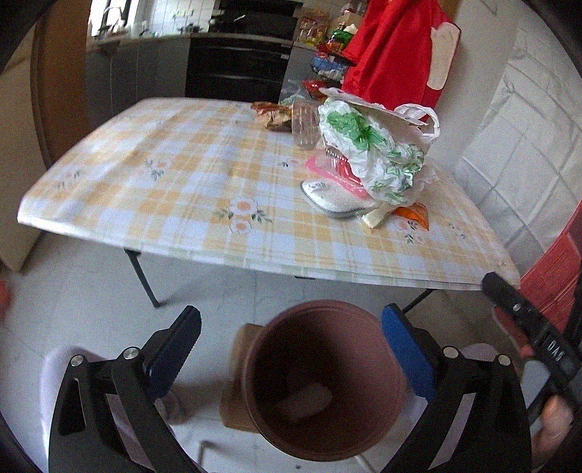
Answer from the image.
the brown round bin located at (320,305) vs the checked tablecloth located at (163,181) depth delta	59 millimeters.
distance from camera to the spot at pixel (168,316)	613 millimeters.
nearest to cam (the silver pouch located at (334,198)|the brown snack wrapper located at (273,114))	The silver pouch.
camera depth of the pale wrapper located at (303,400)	374 millimeters.
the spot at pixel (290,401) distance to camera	362 millimeters.
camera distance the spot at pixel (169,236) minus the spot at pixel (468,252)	-139 millimeters.
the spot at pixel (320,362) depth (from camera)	458 millimeters.
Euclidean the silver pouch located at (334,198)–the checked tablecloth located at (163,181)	256 millimeters.
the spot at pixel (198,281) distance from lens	725 millimeters.
